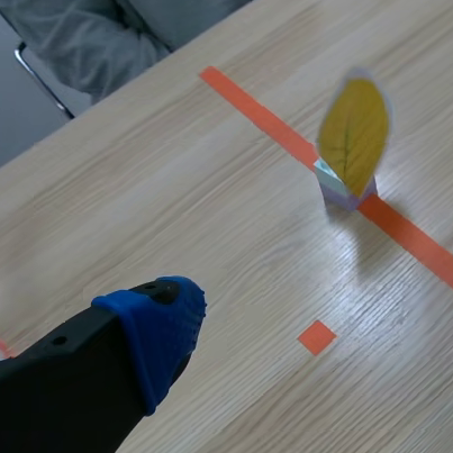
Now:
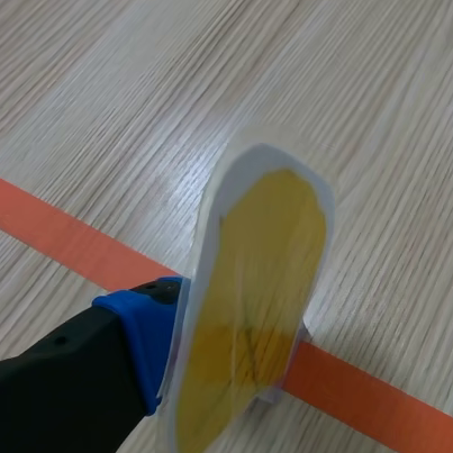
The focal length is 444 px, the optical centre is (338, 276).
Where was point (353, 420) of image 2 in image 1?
[384, 229]
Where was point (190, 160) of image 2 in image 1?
hidden
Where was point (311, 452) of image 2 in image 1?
[360, 237]
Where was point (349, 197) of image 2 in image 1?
[420, 139]
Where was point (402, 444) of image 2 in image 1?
[403, 244]
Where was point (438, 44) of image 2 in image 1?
out of view
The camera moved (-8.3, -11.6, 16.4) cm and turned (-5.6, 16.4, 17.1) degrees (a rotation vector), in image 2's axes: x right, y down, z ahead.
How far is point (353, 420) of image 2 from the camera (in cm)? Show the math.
Match in image 1: (384, 229)
Lens distortion: small
With the camera's turn undone = (384, 229) rotated by (5.6, -16.4, -17.1) degrees = (234, 191)
Shift in y = 191 - 420 = -229 px
Pixels from centre = 191 - 276 = -85 px
Depth = (focal length * move down - pixels from centre * move ahead) / shift = (444 * (-11.6) - (-85) * 16.4) / (-229) = (-5150.4 - (-1394)) / (-229) = -3756.4 / (-229) = 16.4 cm
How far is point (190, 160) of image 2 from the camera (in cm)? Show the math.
Match in image 1: hidden, so can't triangulate
Estimated depth ≈ 20.4 cm
